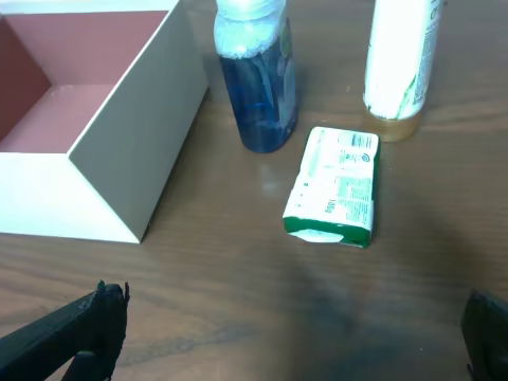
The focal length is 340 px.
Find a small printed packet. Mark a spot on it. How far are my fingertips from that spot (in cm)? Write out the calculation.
Where the fingertips would meet: pixel (291, 315), depth ≈ 9.5 cm
Small printed packet: pixel (334, 185), depth ≈ 22.9 cm
Ahead = object depth - fingertip depth = 22.9 - 9.5 = 13.4 cm
Right of the fingertips ≈ 2.9 cm
Down from the fingertips ≈ -3.7 cm
Distance = √(ahead² + right² + down²) = √(13.4² + 2.9² + (-3.7)²) = 14.2 cm
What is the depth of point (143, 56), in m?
0.23
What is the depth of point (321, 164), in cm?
24.1
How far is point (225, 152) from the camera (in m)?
0.29
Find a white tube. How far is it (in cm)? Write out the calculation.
Location: (401, 53)
Opposite edges: (366, 63), (430, 73)
Size in pixels = √((430 - 366)² + (73 - 63)²) = 65 px
Physical size ≈ 4.6 cm
Distance = focal length × physical size / size in pixels = 340 × 4.6 / 65 = 24.1 cm
